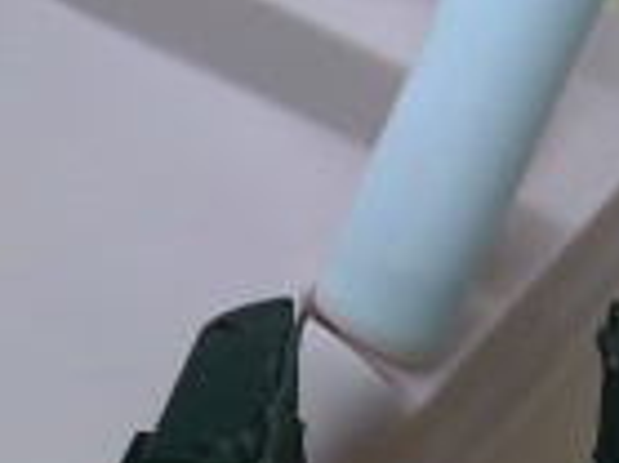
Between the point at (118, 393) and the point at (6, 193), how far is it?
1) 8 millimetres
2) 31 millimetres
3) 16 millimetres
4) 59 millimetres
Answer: 4
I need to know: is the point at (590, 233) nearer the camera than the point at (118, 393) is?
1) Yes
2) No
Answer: 2
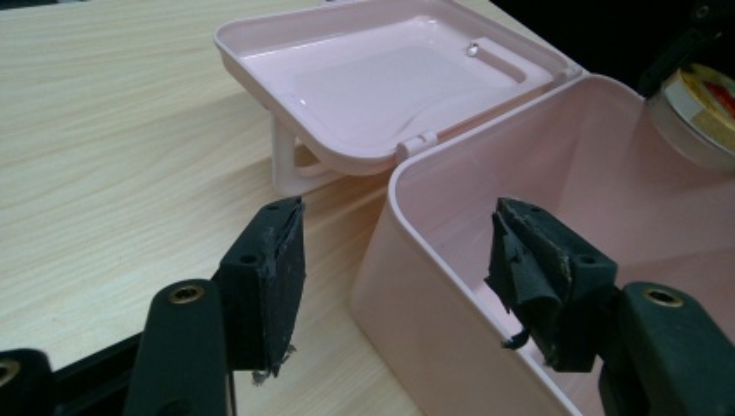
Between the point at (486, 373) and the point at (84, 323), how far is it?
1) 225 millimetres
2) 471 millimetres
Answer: 1
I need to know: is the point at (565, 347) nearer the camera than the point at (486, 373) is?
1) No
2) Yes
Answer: 2
